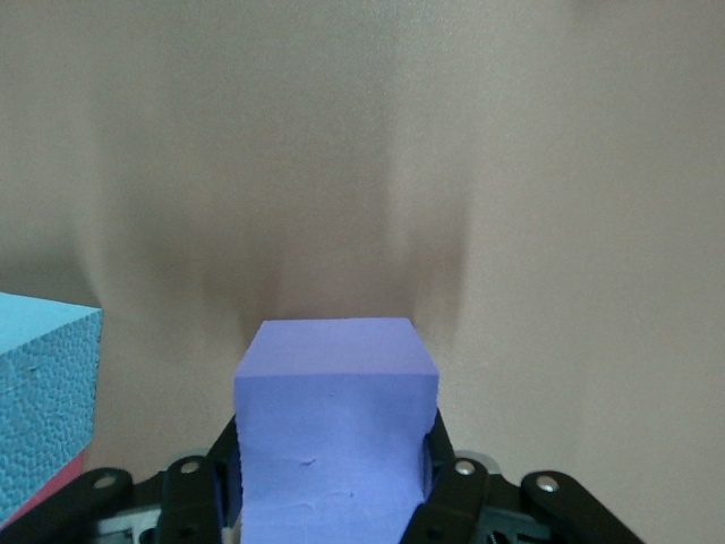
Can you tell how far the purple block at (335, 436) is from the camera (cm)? Roughly 12.8 cm.
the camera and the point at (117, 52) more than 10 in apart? No.
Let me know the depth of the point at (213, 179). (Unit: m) Roughly 0.172 m.
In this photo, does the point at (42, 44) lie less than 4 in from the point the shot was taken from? No.
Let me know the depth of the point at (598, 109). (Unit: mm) Roughly 173 mm.
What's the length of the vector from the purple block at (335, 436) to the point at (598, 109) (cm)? Roughly 15.9 cm.
